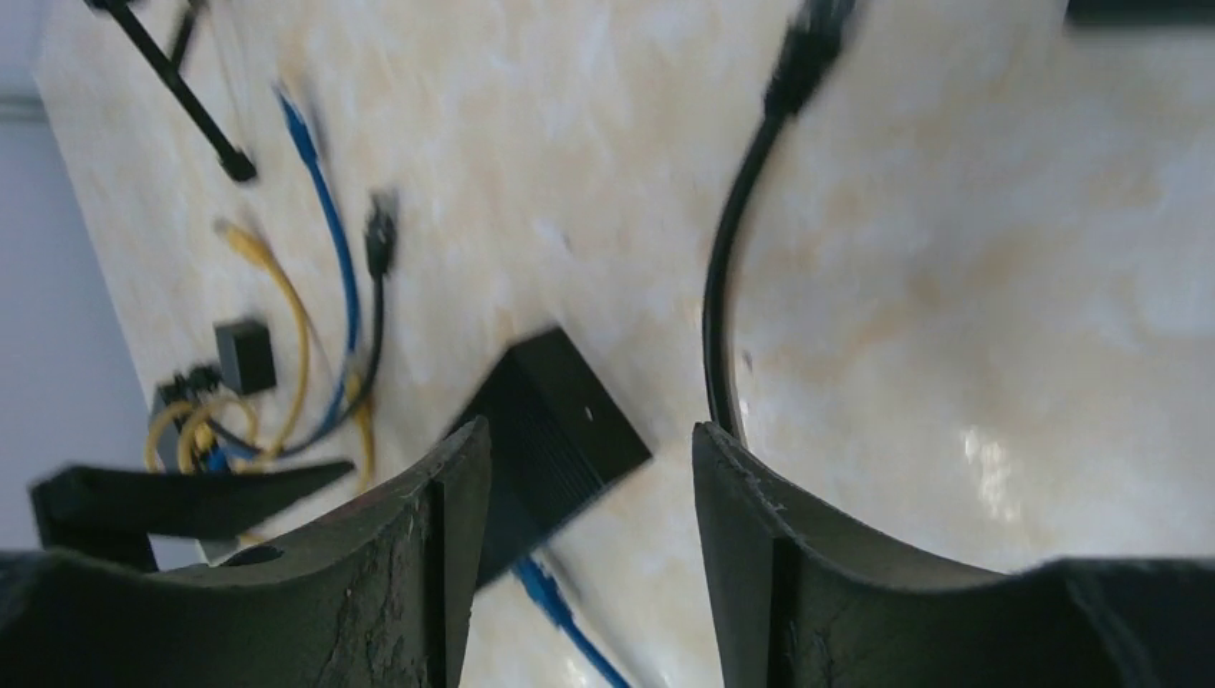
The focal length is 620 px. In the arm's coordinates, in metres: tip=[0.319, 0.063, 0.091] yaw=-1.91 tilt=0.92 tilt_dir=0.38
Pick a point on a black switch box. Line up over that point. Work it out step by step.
Black switch box: at (568, 445)
Where the gripper would land: (740, 373)
Gap right in the image ≈ -0.054 m
Gap up in the image ≈ -0.032 m
Image right, in the arm's axes = (cos(yaw), sin(yaw)) = (cos(-1.91), sin(-1.91)) = (-0.333, -0.943)
Image up, in the arm's axes = (-sin(yaw), cos(yaw)) = (0.943, -0.333)
Move = gap right · image right + gap up · image up = -0.054 · (-0.333, -0.943) + (-0.032) · (0.943, -0.333) = (-0.012, 0.062) m
Target = tip + move = (0.319, 0.063) + (-0.012, 0.062) = (0.307, 0.125) m
Distance to move = √((-0.012)² + 0.062²) = 0.063 m
Lined up to begin with (within 0.02 m)? 0.063 ≥ 0.02, so no
